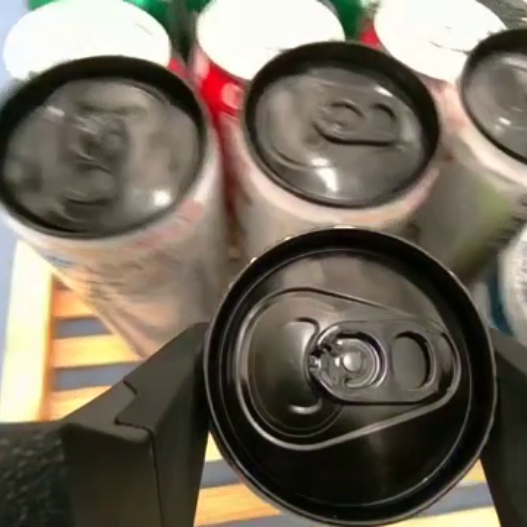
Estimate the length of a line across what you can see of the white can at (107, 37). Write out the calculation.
Real span ≈ 5.8 cm
Edges: (4, 41), (168, 35)
Span in pixels = √((168 − 4)² + (41 − 35)²) = 164 px
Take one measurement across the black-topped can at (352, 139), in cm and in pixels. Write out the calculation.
Real span ≈ 5.6 cm
Edges: (233, 157), (440, 126)
Span in pixels = √((440 − 233)² + (157 − 126)²) = 209 px
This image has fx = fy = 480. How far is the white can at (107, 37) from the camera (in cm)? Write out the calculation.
Depth = focal length × real span ÷ span in pixels = 480 × 5.8 ÷ 164 = 17.0 cm
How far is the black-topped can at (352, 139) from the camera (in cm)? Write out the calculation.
Depth = focal length × real span ÷ span in pixels = 480 × 5.6 ÷ 209 = 12.9 cm
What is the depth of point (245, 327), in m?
0.090
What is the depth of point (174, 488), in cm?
7.3
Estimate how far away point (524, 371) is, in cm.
8.0
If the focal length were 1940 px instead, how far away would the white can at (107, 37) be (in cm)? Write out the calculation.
Depth = focal length × real span ÷ span in pixels = 1940 × 5.8 ÷ 164 = 68.6 cm
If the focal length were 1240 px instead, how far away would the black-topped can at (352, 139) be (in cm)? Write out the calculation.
Depth = focal length × real span ÷ span in pixels = 1240 × 5.6 ÷ 209 = 33.2 cm
